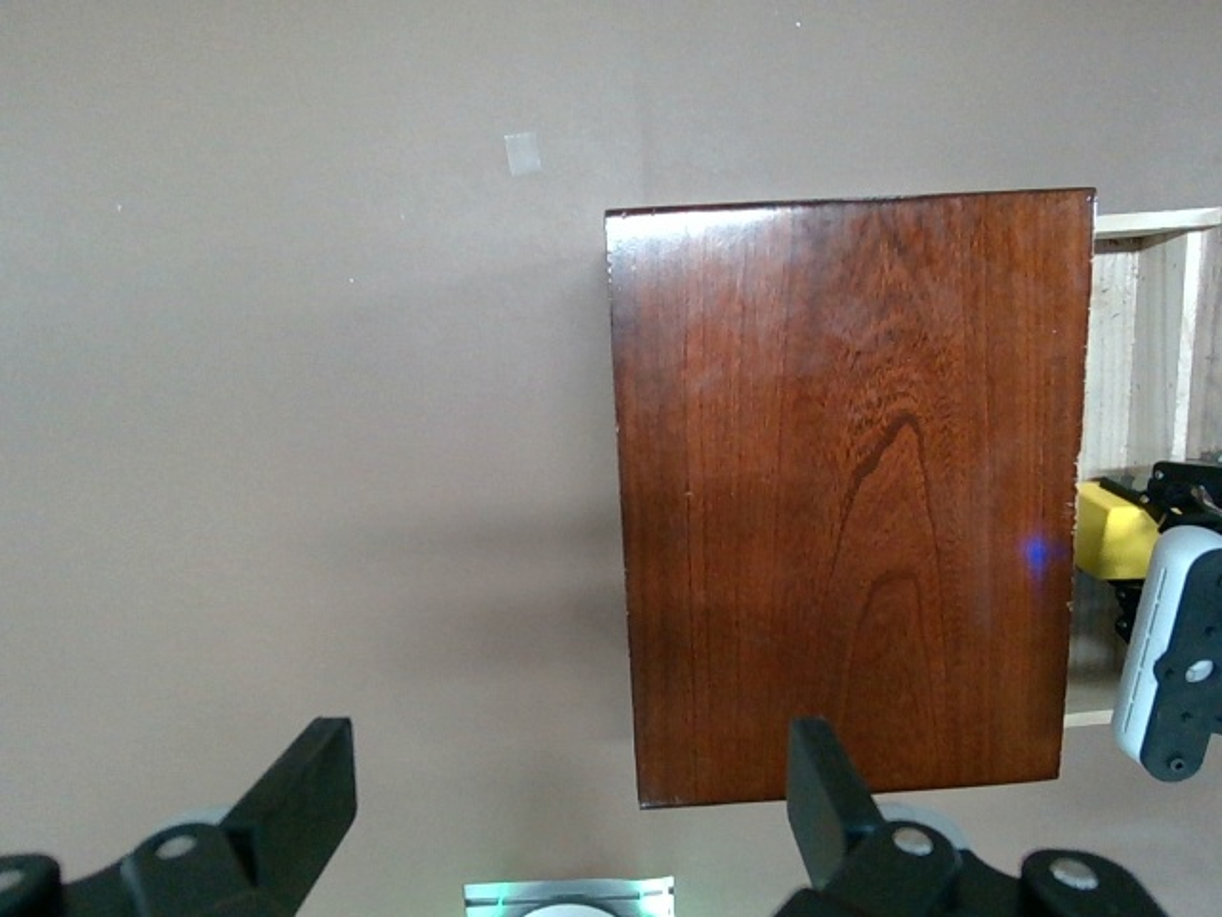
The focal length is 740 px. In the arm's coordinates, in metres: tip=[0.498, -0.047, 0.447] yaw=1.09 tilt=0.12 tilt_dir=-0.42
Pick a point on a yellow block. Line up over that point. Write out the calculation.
Yellow block: at (1117, 533)
Going straight down, the gripper lands at: (600, 426)
Offset right in the image ≈ 0.308 m
Offset up in the image ≈ -0.039 m
Image right, in the arm's axes = (cos(yaw), sin(yaw)) = (cos(1.09), sin(1.09)) = (0.462, 0.887)
Image up, in the arm's axes = (-sin(yaw), cos(yaw)) = (-0.887, 0.462)
Move = offset right * image right + offset up * image up = 0.308 * (0.462, 0.887) + (-0.039) * (-0.887, 0.462) = (0.177, 0.255) m
Goal = tip + move = (0.498, -0.047) + (0.177, 0.255) = (0.675, 0.208) m
Length of the move = sqrt(0.177^2 + 0.255^2) = 0.310 m
Lined up before moving (within 0.02 m)? 0.310 >= 0.02, so no
